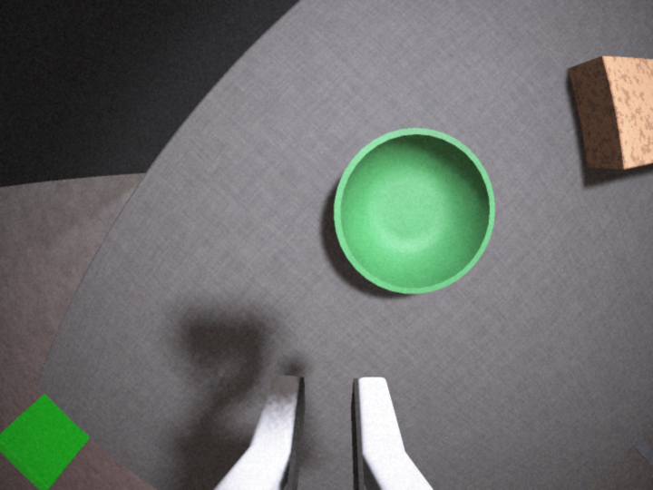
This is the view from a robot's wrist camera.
the bowl at 414,210 depth estimate:
7.1 inches.
the spot at pixel 280,142 depth estimate:
7.0 inches.
the spot at pixel 114,321 depth estimate:
8.1 inches.
